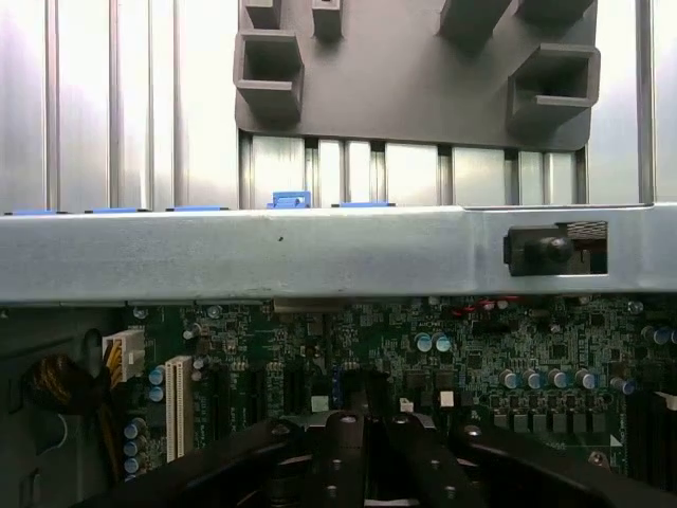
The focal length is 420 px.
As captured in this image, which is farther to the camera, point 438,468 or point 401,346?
point 401,346

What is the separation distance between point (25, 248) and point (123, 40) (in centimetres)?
22.6

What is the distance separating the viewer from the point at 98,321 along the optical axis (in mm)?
219

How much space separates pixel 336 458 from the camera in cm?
8.8

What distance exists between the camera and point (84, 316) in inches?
8.16

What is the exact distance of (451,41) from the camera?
0.243 meters

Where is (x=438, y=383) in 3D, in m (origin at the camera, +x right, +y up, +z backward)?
(0.053, -0.065, -0.219)

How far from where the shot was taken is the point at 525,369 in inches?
8.82

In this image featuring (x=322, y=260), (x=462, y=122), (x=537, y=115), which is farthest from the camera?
(x=462, y=122)

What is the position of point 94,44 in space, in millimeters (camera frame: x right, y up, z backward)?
(-147, 130, -250)

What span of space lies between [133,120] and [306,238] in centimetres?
22.2

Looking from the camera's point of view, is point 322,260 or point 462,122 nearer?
point 322,260

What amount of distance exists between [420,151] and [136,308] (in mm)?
185

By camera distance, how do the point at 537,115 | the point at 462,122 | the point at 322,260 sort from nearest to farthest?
the point at 322,260 → the point at 537,115 → the point at 462,122

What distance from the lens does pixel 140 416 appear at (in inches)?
9.03

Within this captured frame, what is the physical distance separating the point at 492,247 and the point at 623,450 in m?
0.218

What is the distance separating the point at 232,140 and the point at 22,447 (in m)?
0.180

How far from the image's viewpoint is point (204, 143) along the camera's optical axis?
0.248 meters

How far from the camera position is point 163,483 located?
79 millimetres

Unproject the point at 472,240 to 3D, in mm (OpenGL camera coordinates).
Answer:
(25, 3, -78)

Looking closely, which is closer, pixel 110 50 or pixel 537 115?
pixel 537 115

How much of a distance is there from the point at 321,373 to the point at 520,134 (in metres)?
0.179

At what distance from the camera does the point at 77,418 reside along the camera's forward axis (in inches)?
7.55
